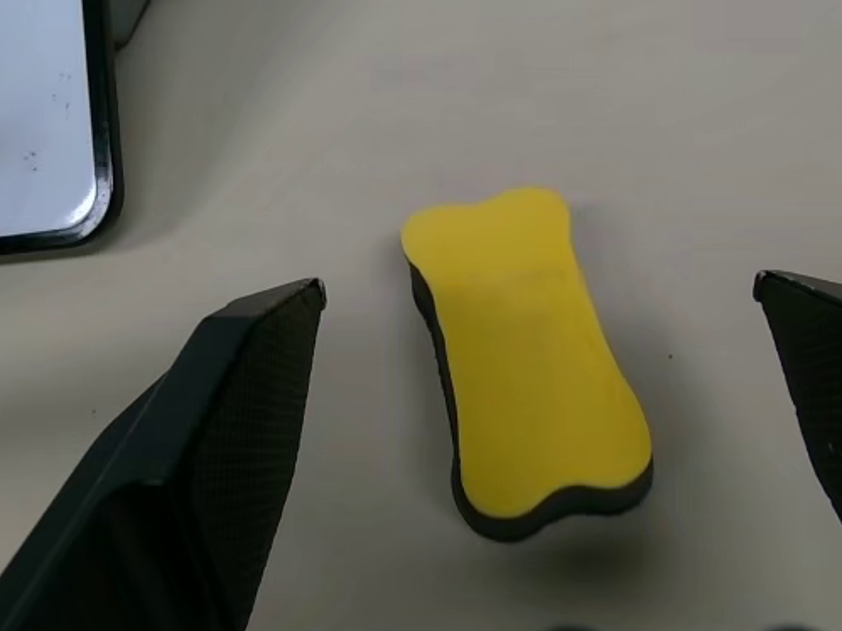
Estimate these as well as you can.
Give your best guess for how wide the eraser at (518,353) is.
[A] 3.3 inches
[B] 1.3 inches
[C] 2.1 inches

[B]

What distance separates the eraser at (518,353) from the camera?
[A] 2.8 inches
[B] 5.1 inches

[B]

